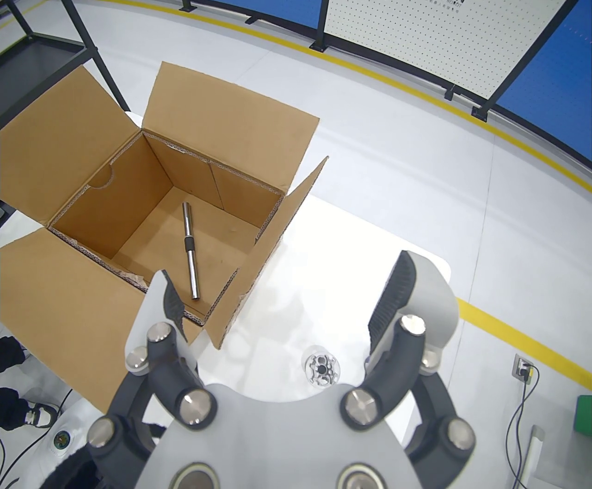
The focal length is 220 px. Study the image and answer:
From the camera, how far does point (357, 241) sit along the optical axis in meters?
0.506

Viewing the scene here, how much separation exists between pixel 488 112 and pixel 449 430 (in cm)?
261.8

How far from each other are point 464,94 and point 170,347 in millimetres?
2527

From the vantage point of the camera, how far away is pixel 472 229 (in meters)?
1.296

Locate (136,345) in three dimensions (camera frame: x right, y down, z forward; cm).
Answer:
(-5.8, 3.8, 8.5)

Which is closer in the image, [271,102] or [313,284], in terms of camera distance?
[271,102]

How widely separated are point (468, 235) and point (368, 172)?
0.703 metres

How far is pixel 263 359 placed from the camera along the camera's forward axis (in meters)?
0.418

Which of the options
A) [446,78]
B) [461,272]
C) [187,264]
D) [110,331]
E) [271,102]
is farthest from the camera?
[446,78]

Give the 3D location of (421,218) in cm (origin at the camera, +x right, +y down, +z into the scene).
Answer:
(79.4, -16.5, 129.8)

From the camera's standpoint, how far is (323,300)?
1.509 feet

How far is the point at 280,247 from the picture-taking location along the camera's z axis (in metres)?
0.494

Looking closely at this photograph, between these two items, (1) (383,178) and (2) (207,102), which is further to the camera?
(1) (383,178)

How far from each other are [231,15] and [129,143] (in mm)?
2738

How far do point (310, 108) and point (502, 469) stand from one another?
2.293m

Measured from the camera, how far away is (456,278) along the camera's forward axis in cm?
117.5

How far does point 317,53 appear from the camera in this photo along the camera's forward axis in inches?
73.82

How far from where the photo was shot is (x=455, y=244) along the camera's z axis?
4.104 feet

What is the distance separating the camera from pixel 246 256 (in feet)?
1.541

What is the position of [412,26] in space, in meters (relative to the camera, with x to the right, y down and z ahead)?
(0.925, -1.629, 1.458)

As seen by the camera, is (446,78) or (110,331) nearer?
(110,331)

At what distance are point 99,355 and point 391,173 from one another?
1.581 m

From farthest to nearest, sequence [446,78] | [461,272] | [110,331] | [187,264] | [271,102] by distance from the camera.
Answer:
[446,78] → [461,272] → [187,264] → [271,102] → [110,331]
